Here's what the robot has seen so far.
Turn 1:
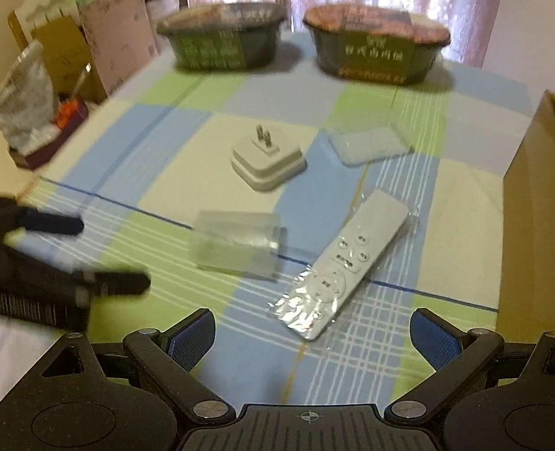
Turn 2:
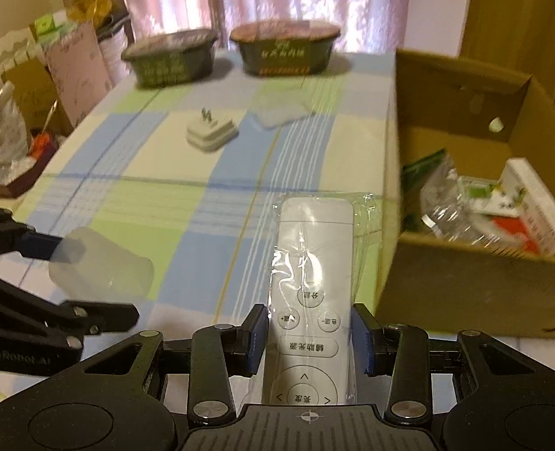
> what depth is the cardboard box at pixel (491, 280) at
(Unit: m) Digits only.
0.199
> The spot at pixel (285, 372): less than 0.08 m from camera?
no
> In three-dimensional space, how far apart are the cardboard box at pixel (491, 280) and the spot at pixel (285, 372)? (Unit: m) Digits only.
0.164
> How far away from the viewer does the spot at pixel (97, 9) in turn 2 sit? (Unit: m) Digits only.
1.195
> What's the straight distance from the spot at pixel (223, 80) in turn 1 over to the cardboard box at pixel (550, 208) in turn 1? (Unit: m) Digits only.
0.448
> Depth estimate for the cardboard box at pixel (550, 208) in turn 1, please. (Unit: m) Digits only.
0.181
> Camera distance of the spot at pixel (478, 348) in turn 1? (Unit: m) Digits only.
0.072
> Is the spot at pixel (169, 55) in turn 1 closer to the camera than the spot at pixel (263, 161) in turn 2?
no
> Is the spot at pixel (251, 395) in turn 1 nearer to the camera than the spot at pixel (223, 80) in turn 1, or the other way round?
spot at pixel (251, 395) in turn 1
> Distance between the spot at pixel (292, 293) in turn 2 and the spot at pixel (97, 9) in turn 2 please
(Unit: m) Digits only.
1.725
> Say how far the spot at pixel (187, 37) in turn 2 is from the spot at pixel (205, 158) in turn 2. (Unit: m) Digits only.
0.315
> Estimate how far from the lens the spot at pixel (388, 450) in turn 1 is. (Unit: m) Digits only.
0.045
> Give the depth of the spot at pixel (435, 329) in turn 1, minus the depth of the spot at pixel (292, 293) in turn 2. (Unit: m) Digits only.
-0.038
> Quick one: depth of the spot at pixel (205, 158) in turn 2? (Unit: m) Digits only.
0.467
